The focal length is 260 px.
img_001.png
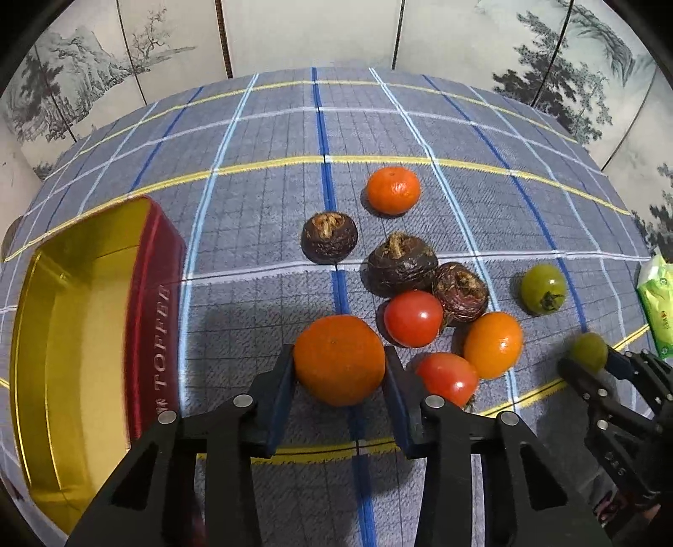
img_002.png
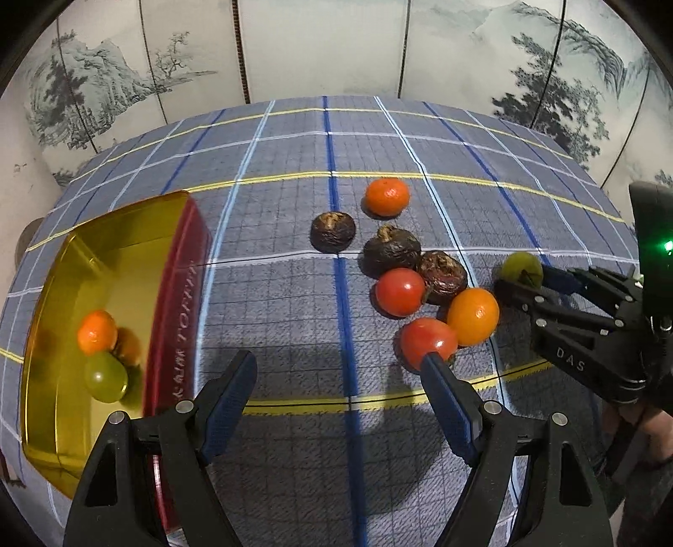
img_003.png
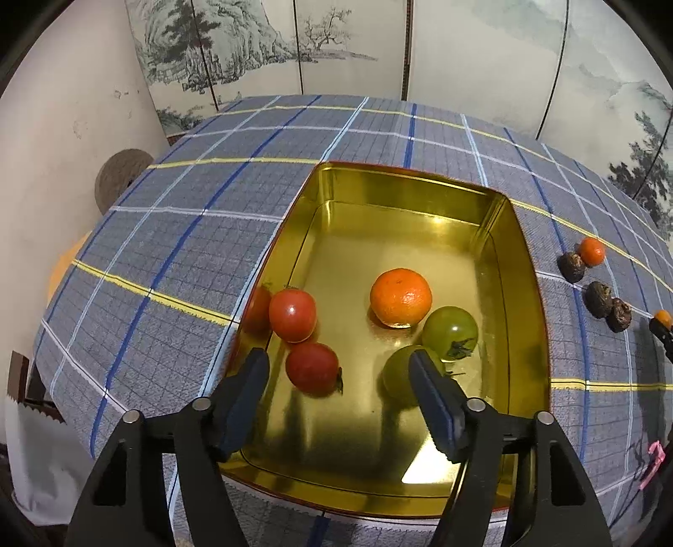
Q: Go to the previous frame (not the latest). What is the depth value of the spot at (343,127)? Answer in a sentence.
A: The spot at (343,127) sits about 325 mm away.
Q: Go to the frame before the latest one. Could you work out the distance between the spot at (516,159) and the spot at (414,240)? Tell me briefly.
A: About 342 mm, straight-line.
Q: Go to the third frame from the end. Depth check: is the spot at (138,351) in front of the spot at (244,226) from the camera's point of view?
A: yes
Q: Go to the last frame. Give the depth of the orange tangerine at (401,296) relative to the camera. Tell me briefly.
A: Roughly 154 mm.
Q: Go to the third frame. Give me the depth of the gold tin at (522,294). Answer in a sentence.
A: I'd say 153 mm.
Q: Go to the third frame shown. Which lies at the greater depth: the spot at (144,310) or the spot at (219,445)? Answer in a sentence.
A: The farther one is the spot at (144,310).
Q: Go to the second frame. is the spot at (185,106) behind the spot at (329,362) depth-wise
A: yes
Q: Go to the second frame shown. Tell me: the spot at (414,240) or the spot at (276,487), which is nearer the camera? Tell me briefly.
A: Should be the spot at (276,487).
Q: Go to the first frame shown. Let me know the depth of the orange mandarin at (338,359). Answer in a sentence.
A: That's 95 mm.
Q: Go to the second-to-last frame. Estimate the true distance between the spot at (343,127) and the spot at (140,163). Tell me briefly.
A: approx 346 mm
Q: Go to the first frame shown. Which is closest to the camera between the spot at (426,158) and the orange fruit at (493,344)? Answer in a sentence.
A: It's the orange fruit at (493,344).
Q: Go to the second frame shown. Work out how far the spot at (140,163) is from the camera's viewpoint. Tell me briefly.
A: About 308 mm from the camera.
